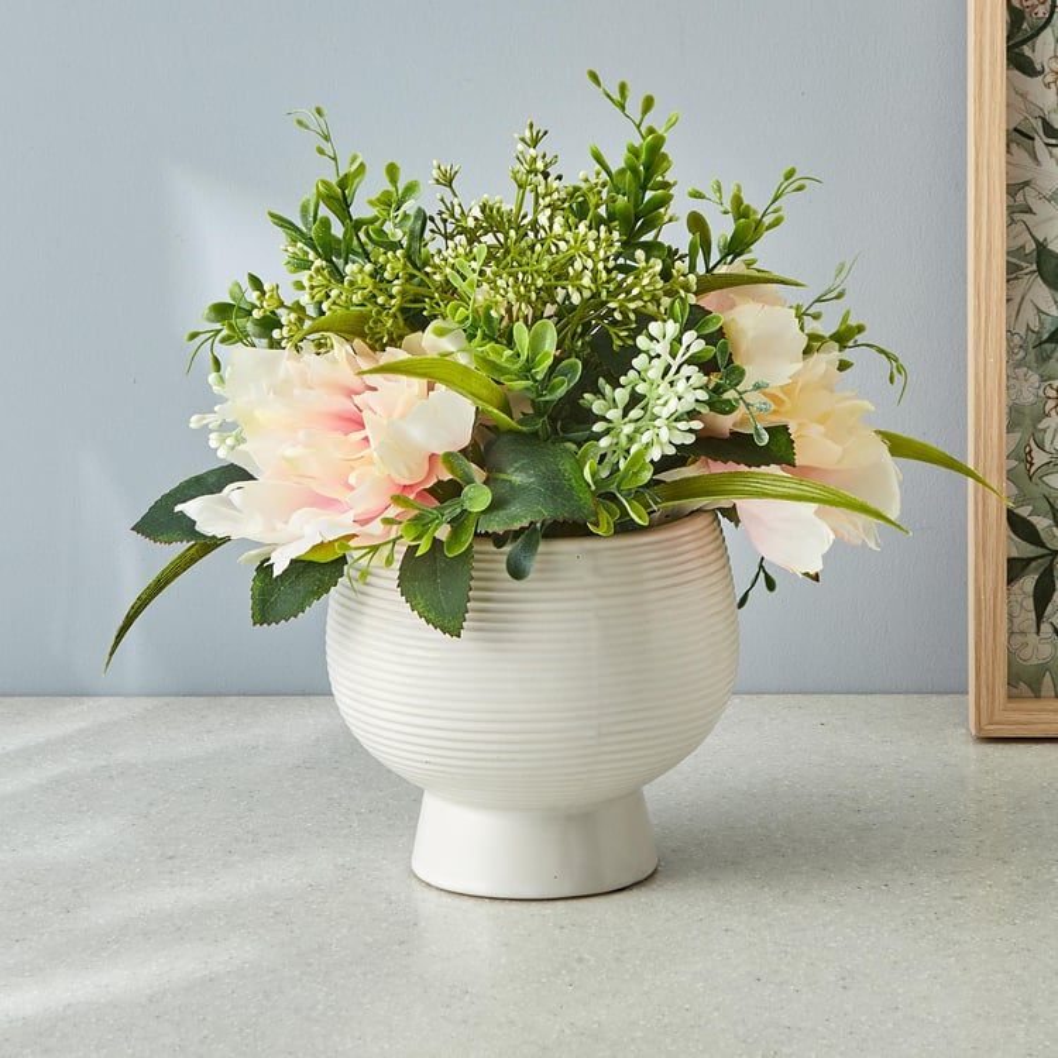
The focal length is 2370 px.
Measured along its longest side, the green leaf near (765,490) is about 90 mm.
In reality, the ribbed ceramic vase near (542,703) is 146 mm wide.
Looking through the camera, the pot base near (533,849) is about 916 mm away.
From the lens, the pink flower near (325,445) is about 838 mm away.
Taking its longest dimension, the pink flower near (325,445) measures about 107 mm.
